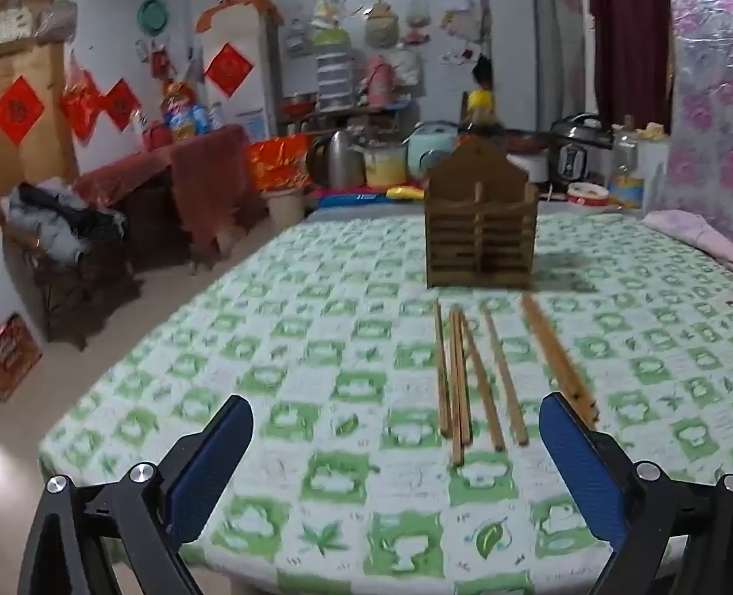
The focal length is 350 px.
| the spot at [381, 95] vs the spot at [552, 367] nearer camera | the spot at [552, 367] |
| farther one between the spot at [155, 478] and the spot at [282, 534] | the spot at [282, 534] |
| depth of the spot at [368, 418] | 27 cm |
